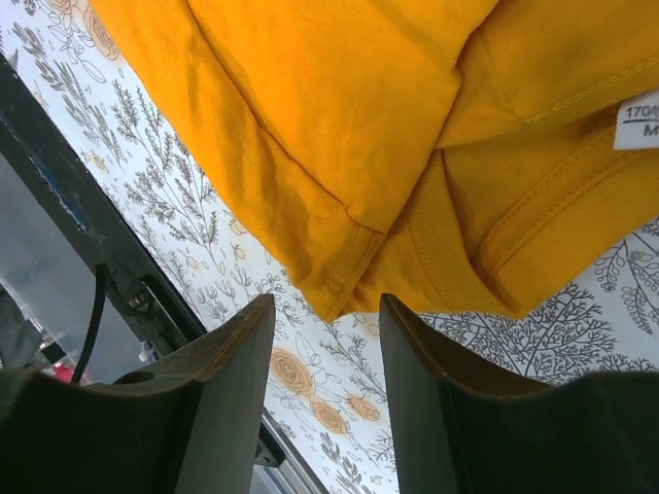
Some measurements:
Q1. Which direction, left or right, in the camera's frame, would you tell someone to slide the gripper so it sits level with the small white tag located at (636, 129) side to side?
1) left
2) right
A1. 2)

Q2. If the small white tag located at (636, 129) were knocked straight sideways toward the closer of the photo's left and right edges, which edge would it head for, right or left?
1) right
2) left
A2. 1)

